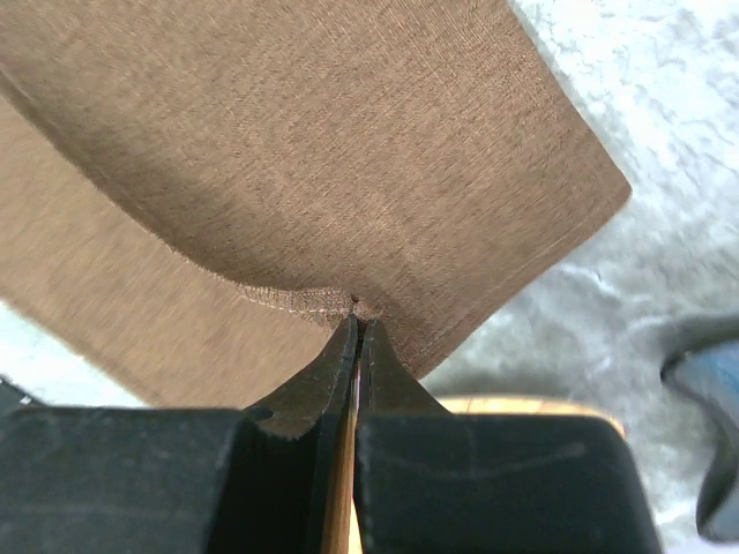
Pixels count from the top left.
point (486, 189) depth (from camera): 21 centimetres
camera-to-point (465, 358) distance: 26 centimetres
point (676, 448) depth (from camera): 27 centimetres
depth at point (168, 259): 24 centimetres
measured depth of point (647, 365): 25 centimetres
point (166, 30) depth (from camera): 19 centimetres
